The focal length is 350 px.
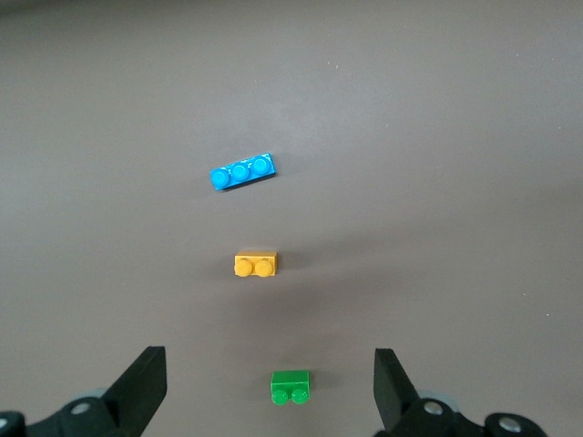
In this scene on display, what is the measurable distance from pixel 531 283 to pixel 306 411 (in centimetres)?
44.2

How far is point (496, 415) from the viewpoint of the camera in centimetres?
11.7

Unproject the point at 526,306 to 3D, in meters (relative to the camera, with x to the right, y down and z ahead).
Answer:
(0.390, 0.141, 0.586)

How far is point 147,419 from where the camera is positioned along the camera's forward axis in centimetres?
14.8

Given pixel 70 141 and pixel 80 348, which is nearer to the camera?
pixel 70 141

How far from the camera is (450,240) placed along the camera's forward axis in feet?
1.885

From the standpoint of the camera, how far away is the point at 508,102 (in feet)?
1.779

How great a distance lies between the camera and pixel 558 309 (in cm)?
58.6

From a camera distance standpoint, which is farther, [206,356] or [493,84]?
[206,356]

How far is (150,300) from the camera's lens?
0.601 metres

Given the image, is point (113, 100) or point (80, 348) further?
point (80, 348)

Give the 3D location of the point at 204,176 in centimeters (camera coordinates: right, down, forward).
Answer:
(-14.5, -7.5, 56.9)

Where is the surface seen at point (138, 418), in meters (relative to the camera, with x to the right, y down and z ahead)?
(-0.055, 0.069, 0.124)

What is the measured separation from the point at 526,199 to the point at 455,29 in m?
0.288

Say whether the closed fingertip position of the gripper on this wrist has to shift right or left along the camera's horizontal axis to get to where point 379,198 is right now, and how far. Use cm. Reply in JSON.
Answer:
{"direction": "right", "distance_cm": 14.7}

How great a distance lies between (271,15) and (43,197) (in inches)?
18.55

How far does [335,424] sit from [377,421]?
0.074 metres

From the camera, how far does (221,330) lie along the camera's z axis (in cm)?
60.5

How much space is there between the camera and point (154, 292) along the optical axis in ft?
1.964

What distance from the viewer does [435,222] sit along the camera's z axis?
0.571 metres

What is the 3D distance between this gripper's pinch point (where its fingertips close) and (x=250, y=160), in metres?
0.399

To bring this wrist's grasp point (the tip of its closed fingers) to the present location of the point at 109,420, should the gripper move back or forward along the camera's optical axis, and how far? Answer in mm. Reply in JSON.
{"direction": "back", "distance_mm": 66}

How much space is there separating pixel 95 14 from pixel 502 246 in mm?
741

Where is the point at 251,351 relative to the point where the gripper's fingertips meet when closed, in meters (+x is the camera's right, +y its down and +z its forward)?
(-0.063, 0.162, 0.445)

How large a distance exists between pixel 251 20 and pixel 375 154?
279 millimetres
